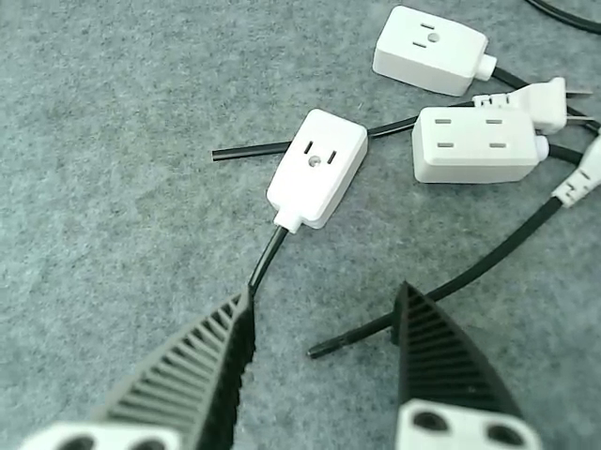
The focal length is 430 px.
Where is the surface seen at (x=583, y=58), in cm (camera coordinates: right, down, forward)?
(14.0, -7.9, 20.5)

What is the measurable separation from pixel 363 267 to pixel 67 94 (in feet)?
0.58

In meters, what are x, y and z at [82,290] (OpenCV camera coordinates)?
(-0.096, 0.031, 0.196)

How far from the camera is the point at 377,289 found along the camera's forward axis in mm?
182

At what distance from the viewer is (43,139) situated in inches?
8.59

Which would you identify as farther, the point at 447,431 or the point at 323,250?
the point at 323,250

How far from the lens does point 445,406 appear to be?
0.09m

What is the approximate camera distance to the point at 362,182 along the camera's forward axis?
0.646ft

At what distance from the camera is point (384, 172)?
0.644 feet

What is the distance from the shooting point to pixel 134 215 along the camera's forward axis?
204mm

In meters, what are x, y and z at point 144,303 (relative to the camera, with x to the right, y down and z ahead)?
(-0.067, 0.037, 0.193)

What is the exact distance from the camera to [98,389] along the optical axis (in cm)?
18.6

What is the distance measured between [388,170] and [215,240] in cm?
8.6

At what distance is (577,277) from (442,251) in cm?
5.4

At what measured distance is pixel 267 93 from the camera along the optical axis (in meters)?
0.21

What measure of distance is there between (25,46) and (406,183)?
22.1cm

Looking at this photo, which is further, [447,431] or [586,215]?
[586,215]

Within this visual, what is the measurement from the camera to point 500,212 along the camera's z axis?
0.615ft

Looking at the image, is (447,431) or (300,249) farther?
(300,249)

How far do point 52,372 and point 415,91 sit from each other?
213 millimetres

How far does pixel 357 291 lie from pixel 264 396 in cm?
5.8
